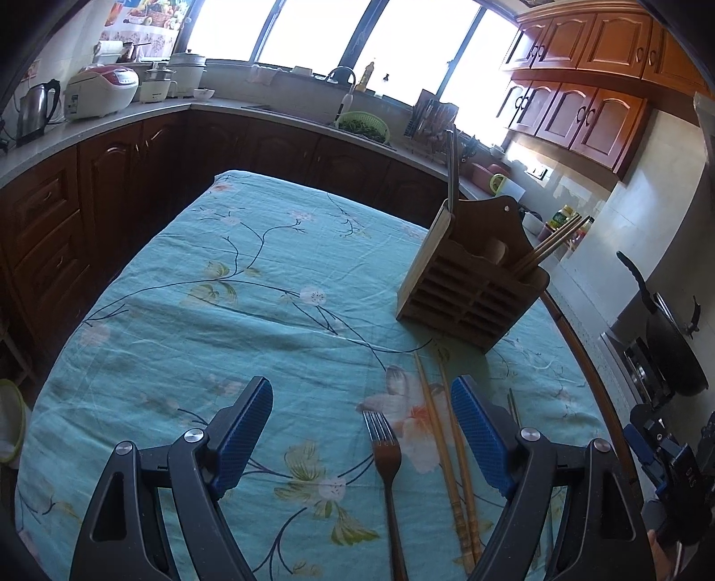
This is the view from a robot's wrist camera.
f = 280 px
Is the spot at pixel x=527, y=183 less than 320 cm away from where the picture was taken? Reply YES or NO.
YES
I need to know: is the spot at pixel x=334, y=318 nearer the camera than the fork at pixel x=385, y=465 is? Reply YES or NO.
NO
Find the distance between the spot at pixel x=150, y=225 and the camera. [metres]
1.088
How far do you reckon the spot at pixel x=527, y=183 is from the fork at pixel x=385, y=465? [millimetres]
2003
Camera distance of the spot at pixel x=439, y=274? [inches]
12.1
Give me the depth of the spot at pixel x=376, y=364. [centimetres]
28.2
